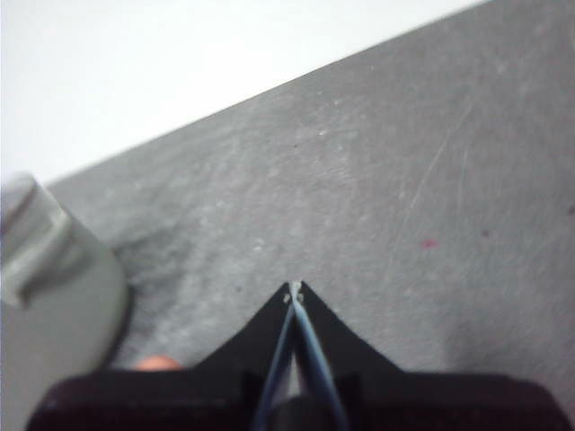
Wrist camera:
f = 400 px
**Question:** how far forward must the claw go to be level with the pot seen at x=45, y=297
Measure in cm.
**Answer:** 12.8

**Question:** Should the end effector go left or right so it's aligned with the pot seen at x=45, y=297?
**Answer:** left

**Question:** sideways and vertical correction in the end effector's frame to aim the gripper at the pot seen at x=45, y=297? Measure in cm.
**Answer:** 17.3 to the left; 8.4 down

